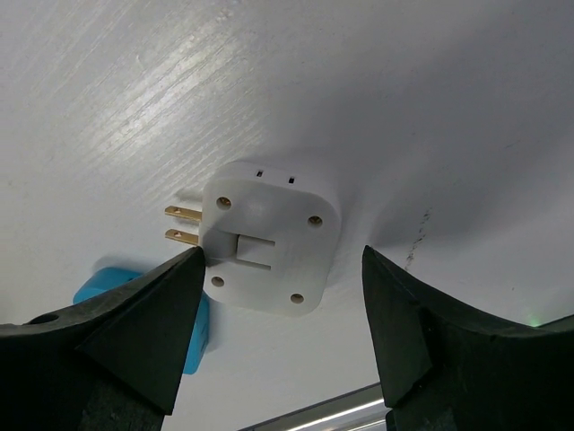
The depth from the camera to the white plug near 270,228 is 14.1 cm.
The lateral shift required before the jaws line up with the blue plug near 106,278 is 8.7 cm to the left.
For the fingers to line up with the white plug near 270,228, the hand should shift 0.4 cm to the left.
